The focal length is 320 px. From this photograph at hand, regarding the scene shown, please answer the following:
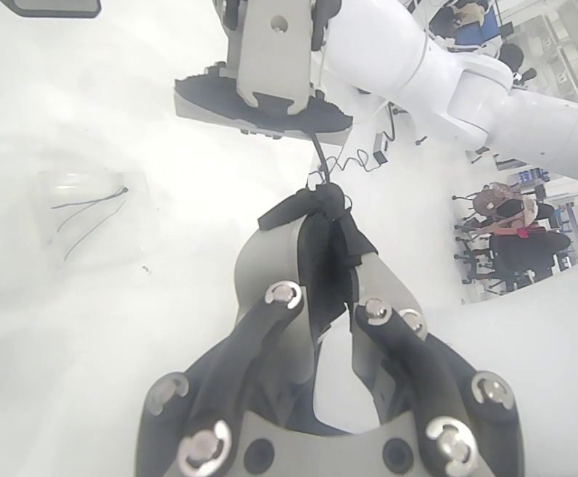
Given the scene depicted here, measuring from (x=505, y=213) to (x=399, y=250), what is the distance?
2136 millimetres

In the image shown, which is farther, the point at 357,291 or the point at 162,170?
the point at 162,170

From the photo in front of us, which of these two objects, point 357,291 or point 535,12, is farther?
point 535,12

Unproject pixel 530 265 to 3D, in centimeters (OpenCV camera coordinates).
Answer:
(289.7, 31.9, 346.7)

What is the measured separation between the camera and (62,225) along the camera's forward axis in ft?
1.201

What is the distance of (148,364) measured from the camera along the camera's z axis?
395mm

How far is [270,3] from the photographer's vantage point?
5.31 inches

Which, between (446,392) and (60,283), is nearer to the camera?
(446,392)

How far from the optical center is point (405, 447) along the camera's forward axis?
0.203ft

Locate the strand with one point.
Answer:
(321, 152)

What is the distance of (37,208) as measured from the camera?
1.164 feet

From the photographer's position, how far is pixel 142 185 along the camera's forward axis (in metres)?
0.431

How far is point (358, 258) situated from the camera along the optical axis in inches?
4.33

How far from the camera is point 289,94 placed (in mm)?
152

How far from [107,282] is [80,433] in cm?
14.1

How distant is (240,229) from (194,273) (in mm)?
104

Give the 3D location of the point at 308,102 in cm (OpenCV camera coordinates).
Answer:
(1.1, -6.8, 15.9)

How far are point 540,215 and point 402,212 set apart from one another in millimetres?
2339
